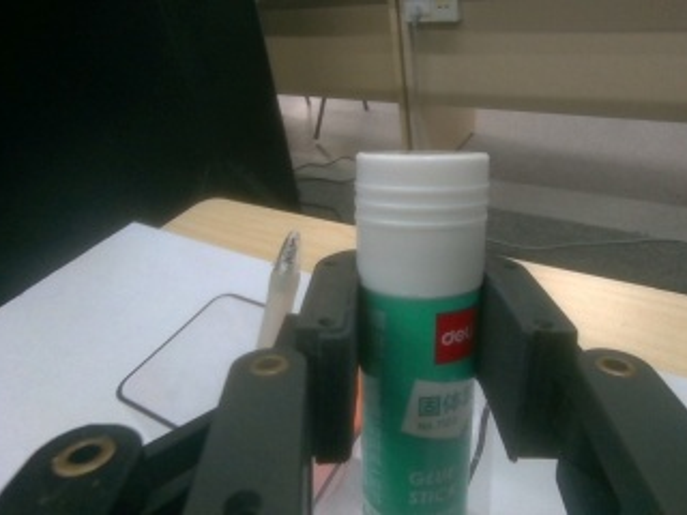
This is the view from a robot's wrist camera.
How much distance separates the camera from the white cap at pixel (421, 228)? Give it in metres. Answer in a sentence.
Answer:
From where the picture was taken, the white cap at pixel (421, 228) is about 0.07 m away.
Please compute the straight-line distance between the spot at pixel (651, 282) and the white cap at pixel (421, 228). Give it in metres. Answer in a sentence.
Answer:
The white cap at pixel (421, 228) lies at a distance from the spot at pixel (651, 282) of about 1.44 m.
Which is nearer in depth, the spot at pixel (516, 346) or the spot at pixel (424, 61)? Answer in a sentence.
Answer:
Between the spot at pixel (516, 346) and the spot at pixel (424, 61), the one closer to the camera is the spot at pixel (516, 346).
